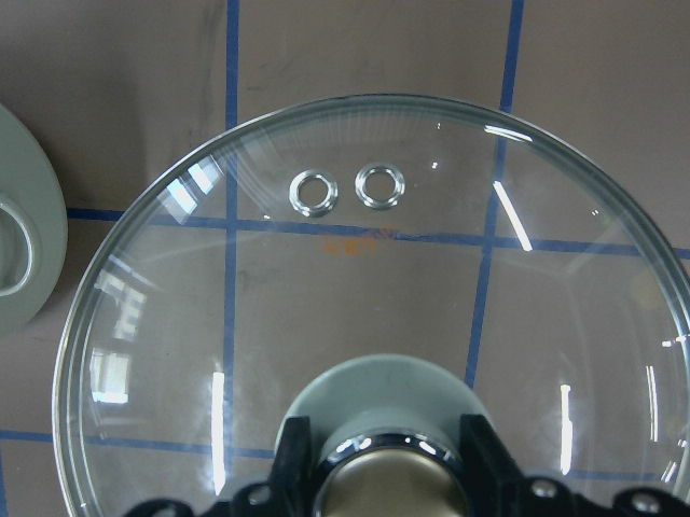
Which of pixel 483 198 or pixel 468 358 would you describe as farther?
pixel 468 358

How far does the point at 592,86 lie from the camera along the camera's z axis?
1.384 ft

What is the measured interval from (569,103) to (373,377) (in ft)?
1.205

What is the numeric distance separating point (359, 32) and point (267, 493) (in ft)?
1.279

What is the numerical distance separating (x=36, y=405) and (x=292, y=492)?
1.659 ft

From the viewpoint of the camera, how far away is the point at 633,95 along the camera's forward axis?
0.423 m

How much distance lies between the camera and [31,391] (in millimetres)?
500

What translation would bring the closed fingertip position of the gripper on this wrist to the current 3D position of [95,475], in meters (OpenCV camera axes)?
(-0.116, 0.030, 0.044)

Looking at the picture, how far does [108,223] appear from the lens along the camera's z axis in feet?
1.505

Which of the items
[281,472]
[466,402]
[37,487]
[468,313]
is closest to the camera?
[281,472]

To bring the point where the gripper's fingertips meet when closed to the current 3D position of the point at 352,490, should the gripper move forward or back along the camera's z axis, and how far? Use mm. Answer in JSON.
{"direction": "back", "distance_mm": 30}

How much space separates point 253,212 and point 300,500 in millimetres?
241

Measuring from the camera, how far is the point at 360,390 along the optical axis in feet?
0.497

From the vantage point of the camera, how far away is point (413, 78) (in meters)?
0.424

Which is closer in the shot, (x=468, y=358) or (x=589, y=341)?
(x=589, y=341)

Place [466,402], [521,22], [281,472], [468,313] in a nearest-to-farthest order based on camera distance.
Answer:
[281,472] < [466,402] < [521,22] < [468,313]

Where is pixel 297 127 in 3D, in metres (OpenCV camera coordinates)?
(-0.022, -0.052, 0.203)

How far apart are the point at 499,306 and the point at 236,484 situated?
0.282 m

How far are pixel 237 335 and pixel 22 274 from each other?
0.174m

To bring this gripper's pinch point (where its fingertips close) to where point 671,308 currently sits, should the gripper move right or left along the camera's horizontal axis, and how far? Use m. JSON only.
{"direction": "right", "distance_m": 0.118}

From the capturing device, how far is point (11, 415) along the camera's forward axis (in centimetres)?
50.7

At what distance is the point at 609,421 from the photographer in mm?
419

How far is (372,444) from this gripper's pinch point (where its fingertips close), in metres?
0.029

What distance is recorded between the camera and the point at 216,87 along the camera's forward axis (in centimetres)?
42.9

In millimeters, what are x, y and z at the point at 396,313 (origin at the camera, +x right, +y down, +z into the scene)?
(42, 56, 474)

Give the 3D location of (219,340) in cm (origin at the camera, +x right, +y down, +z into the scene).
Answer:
(-11.7, 7.6, 44.3)
